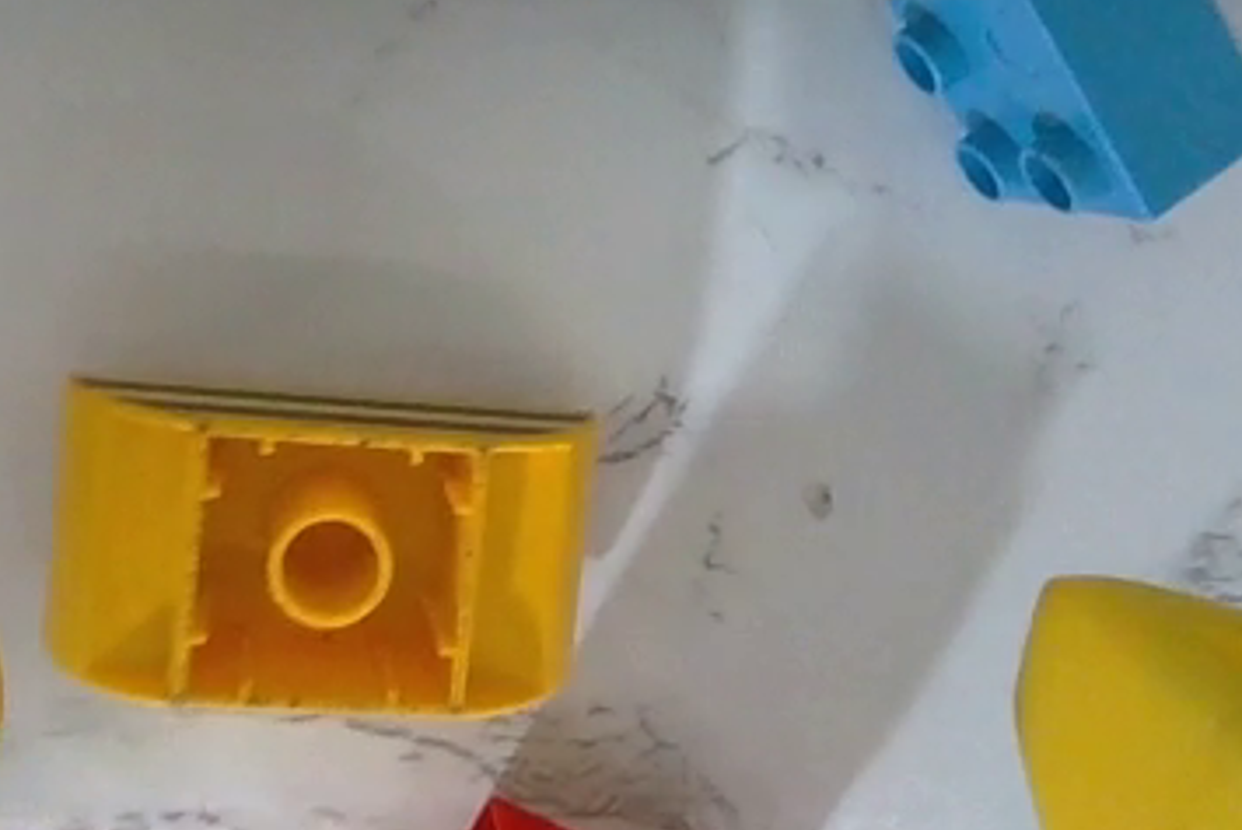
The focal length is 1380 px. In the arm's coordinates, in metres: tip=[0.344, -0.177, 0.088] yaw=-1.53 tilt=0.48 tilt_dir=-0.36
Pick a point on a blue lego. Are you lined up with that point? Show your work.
Blue lego: pixel (1072, 40)
Where the gripper would land: (405, 441)
Error right in the image ≈ 0.069 m
Error up in the image ≈ 0.045 m
Image right, in the arm's axes = (cos(yaw), sin(yaw)) = (cos(-1.53), sin(-1.53)) = (0.041, -0.999)
Image up, in the arm's axes = (-sin(yaw), cos(yaw)) = (0.999, 0.041)
Move = error right × image right + error up × image up = 0.069 × (0.041, -0.999) + 0.045 × (0.999, 0.041) = (0.048, -0.067) m
Target = tip + move = (0.344, -0.177) + (0.048, -0.067) = (0.392, -0.244) m
Length of the move = √(0.048² + (-0.067)²) = 0.082 m
Lined up (within 0.02 m)? 0.082 ≥ 0.02, so no
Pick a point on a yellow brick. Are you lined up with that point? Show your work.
Yellow brick: pixel (264, 555)
Where the gripper would land: (405, 441)
Error right in the image ≈ -0.016 m
Error up in the image ≈ -0.012 m
Image right, in the arm's axes = (cos(yaw), sin(yaw)) = (cos(-1.53), sin(-1.53)) = (0.041, -0.999)
Image up, in the arm's axes = (-sin(yaw), cos(yaw)) = (0.999, 0.041)
Move = error right × image right + error up × image up = -0.016 × (0.041, -0.999) + (-0.012) × (0.999, 0.041) = (-0.013, 0.015) m
Target = tip + move = (0.344, -0.177) + (-0.013, 0.015) = (0.331, -0.162) m
Length of the move = √((-0.013)² + 0.015²) = 0.01985 m
Lined up (within 0.02 m)? 0.01985 < 0.02, so yes
